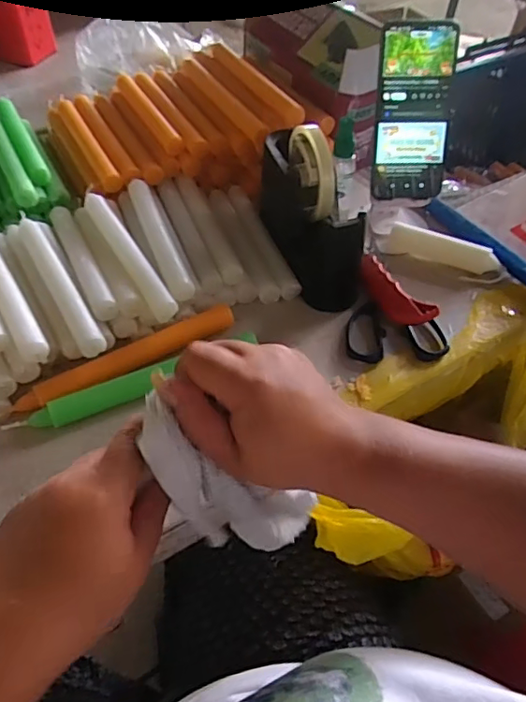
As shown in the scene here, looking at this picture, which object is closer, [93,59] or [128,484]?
[128,484]

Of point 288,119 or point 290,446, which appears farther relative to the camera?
point 288,119

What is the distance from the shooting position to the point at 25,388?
472 mm

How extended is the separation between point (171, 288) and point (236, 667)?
34.5cm

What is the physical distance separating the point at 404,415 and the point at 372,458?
21.2 cm

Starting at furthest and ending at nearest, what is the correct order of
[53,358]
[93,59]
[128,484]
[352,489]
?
[93,59] → [53,358] → [352,489] → [128,484]

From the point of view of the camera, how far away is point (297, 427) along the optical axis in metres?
0.280

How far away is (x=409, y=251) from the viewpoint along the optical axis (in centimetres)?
61.8

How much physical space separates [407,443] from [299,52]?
1.939 ft

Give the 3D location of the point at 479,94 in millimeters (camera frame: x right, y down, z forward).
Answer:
(376, -445, 948)

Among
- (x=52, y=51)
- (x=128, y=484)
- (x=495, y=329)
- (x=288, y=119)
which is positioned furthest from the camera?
(x=52, y=51)

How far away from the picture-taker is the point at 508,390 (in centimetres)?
57.3

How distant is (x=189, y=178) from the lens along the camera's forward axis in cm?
65.3

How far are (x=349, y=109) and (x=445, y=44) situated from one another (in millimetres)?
148

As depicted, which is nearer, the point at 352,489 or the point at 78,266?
the point at 352,489

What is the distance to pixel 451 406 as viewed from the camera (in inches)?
23.86

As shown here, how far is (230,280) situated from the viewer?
54.3 cm

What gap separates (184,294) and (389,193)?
251 millimetres

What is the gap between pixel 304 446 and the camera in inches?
11.15

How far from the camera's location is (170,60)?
840 mm

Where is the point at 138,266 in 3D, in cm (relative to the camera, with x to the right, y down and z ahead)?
(-11.7, -8.0, 51.5)

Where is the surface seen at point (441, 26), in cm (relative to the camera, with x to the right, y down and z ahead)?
(17.0, -30.9, 52.2)

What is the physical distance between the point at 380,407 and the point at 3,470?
1.054 ft
